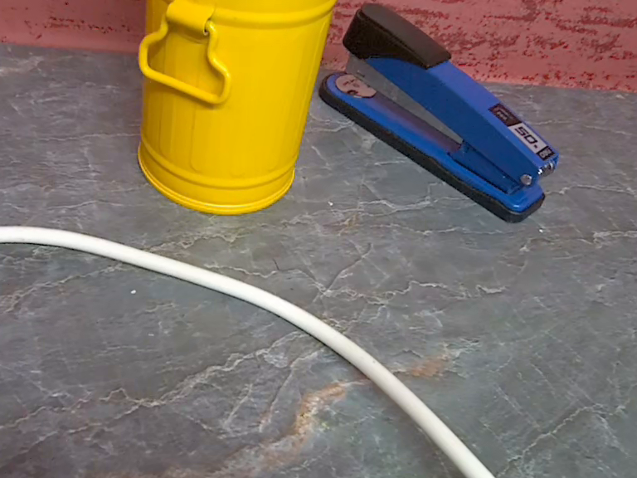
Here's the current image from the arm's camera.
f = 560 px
Tell me if the ribbed yellow metal pencil cup near [233, 98] is farther away than the blue stapler near [447, 118]. Write 1 for yes and 0 for no.
Answer: 0
Can you estimate how far the ribbed yellow metal pencil cup near [233, 98] is from the blue stapler near [447, 118]?
Answer: Approximately 150 millimetres.
How far is the point at [450, 90] to the point at [166, 150]?
Answer: Just about 169 millimetres.
Which would the camera see as farther away: the point at [12, 224] or the point at [450, 90]?
Answer: The point at [450, 90] is deeper.
